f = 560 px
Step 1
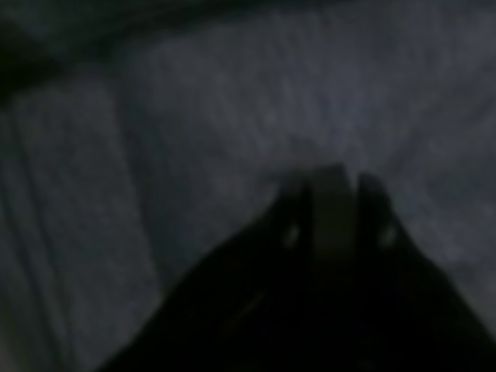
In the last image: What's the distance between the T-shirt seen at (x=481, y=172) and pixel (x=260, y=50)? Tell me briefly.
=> ~6.5 cm
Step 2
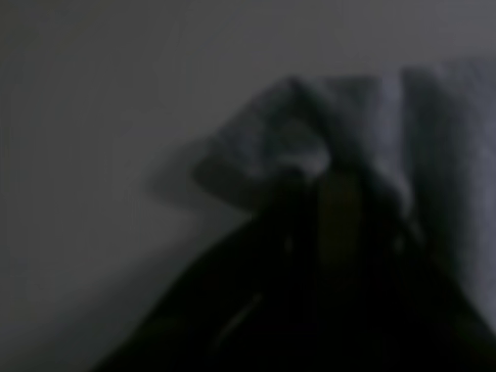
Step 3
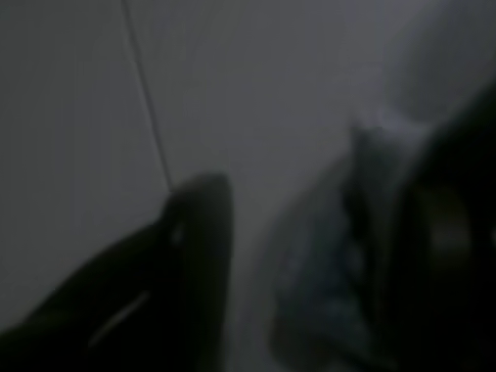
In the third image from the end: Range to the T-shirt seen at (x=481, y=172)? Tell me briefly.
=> Roughly 14.0 cm from the viewpoint.
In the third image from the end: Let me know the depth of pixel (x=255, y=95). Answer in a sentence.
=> The camera is 14.4 cm from pixel (x=255, y=95).
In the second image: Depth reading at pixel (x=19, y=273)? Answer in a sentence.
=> Pixel (x=19, y=273) sits about 13.3 cm away.
